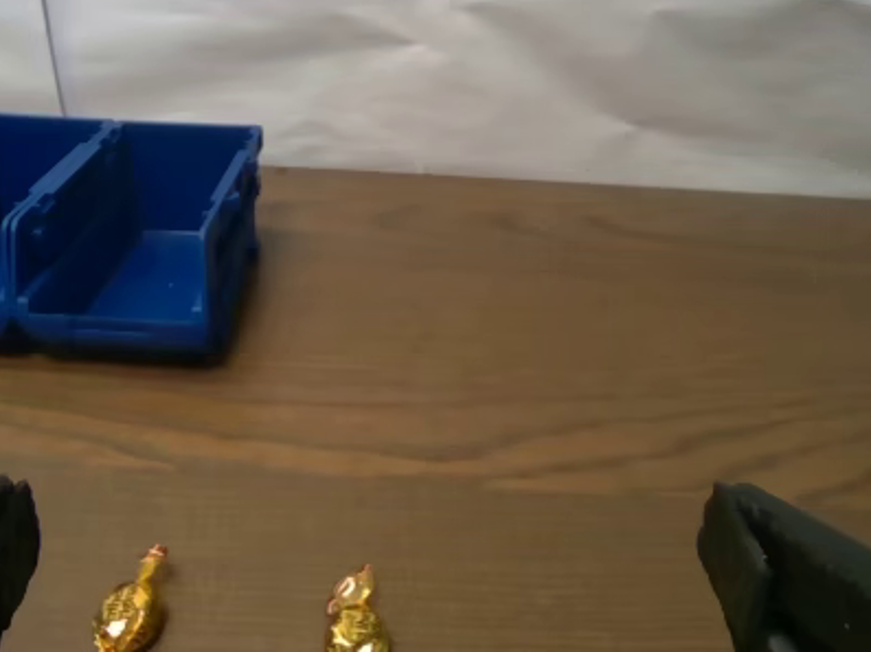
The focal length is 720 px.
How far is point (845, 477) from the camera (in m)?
0.337
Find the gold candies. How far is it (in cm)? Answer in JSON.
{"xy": [134, 604], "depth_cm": 25.0}
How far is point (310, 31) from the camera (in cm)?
55.4
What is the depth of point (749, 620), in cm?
8.8
